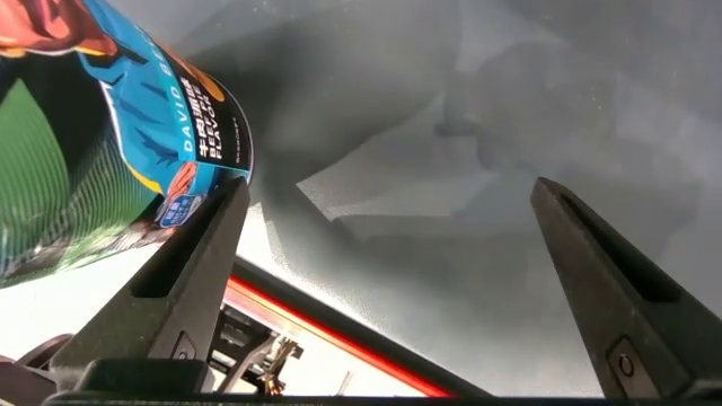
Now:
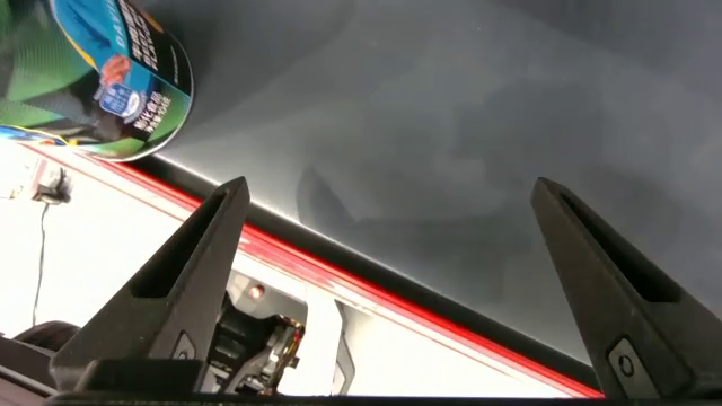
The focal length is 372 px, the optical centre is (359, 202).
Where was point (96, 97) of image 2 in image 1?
[157, 218]
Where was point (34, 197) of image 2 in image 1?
hidden
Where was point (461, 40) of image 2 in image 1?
[578, 122]
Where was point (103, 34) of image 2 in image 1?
[171, 147]
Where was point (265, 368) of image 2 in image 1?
[268, 355]
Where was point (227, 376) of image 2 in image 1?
[232, 363]
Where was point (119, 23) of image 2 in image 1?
[187, 121]
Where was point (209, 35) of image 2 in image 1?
[274, 97]
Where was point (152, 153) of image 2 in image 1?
hidden
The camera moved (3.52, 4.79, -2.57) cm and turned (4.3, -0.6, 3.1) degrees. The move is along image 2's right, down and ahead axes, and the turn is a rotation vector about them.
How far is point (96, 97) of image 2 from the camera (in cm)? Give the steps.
In image 1: (157, 218)
Lens distortion: small
With the camera's turn undone = (157, 218) rotated by (-4.3, 0.6, -3.1) degrees = (163, 257)
Shift in y = 257 - 97 = 160 px
Pixels from centre = 257 - 202 = 55 px
Depth = (focal length · move down - pixels from centre · move ahead) / shift = (372 · 4.79 - 55 · (-2.57)) / 160 = (1781.88 - (-141.35)) / 160 = 1923.23 / 160 = 12.0 cm
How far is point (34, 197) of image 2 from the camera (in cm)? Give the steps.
In image 1: hidden, so can't triangulate
Estimated depth ≈ 103.9 cm
